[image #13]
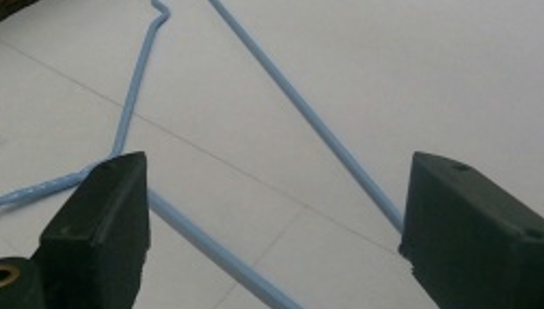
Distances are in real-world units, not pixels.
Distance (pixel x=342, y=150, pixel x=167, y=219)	87 mm.
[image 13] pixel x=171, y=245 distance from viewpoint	194 mm.
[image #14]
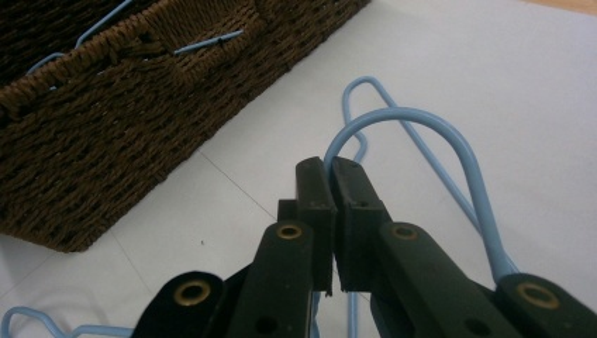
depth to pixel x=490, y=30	267 mm.
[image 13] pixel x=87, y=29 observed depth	322 mm.
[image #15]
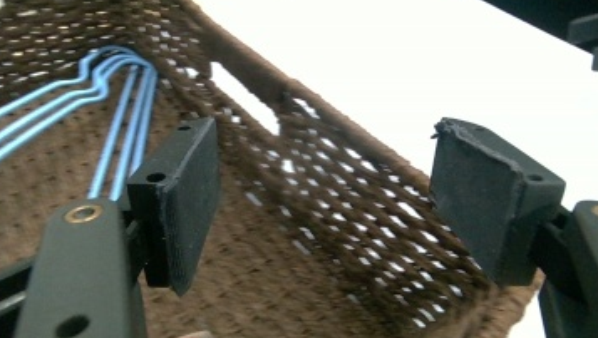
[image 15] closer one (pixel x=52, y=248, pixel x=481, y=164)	Pixel x=52, y=248.
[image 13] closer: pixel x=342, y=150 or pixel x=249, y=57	Pixel x=342, y=150.
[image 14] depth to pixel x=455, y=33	274 mm.
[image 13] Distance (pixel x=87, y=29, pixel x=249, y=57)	124 mm.
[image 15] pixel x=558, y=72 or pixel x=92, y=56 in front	Pixel x=92, y=56.
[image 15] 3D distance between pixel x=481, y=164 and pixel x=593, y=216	27 mm.
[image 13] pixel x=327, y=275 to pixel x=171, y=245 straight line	65 mm.
